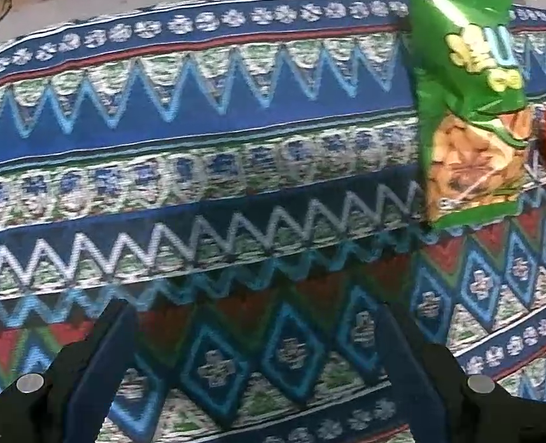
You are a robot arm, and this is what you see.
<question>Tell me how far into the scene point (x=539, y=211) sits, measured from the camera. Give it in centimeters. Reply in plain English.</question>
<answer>Point (x=539, y=211) has a depth from the camera of 20.5 centimeters.</answer>
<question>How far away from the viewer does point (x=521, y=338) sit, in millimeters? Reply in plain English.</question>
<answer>The z-distance from the camera to point (x=521, y=338) is 183 millimeters.</answer>
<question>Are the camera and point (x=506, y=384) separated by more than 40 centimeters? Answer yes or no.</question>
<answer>no</answer>
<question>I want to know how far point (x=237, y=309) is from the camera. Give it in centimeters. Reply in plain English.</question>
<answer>Point (x=237, y=309) appears at a camera distance of 16.2 centimeters.</answer>
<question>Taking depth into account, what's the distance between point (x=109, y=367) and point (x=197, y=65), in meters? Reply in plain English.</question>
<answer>The straight-line distance between point (x=109, y=367) and point (x=197, y=65) is 0.145 meters.</answer>
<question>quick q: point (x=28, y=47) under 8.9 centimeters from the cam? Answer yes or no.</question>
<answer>no</answer>
